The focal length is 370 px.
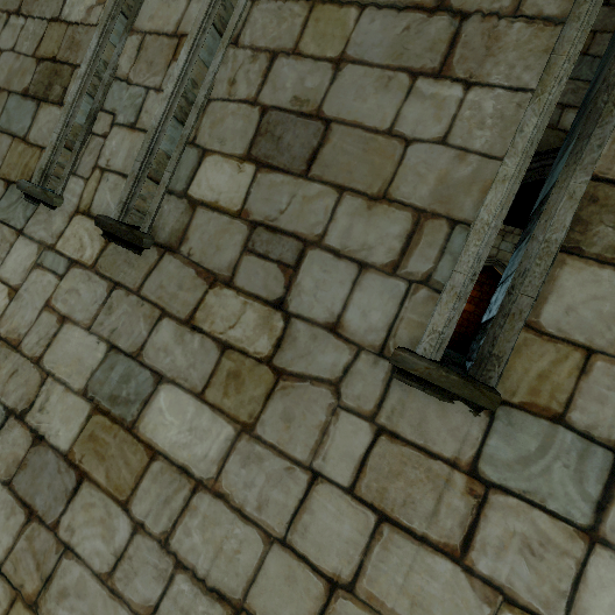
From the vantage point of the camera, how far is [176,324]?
7.37 feet

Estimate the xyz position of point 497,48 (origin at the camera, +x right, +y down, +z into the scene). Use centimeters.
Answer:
(96, -132, 195)

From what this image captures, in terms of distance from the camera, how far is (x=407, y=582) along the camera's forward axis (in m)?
1.64

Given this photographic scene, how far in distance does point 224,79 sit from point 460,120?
154 cm

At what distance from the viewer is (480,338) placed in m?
2.01

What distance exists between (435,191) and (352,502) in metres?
1.58

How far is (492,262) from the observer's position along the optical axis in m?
13.9

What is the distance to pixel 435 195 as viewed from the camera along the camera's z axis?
6.41ft

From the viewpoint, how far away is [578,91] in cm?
522

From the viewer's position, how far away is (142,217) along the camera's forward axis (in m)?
2.70

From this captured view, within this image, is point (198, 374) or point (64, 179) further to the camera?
point (64, 179)

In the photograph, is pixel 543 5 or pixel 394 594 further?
pixel 543 5

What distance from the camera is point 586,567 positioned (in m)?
1.54

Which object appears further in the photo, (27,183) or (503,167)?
(27,183)

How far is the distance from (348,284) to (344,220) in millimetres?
360

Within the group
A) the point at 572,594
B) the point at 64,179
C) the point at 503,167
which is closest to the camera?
the point at 572,594

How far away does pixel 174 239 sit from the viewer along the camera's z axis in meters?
2.41

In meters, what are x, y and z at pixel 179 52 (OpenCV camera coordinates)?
(-0.91, -1.82, 2.59)

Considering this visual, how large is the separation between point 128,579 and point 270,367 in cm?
131

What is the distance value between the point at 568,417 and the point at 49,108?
13.4 ft

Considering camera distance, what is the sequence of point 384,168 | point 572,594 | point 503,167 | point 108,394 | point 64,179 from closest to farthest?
1. point 572,594
2. point 503,167
3. point 384,168
4. point 108,394
5. point 64,179

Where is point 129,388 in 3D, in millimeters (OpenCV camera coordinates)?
(-1077, 489, 2194)

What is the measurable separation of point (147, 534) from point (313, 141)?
236 cm
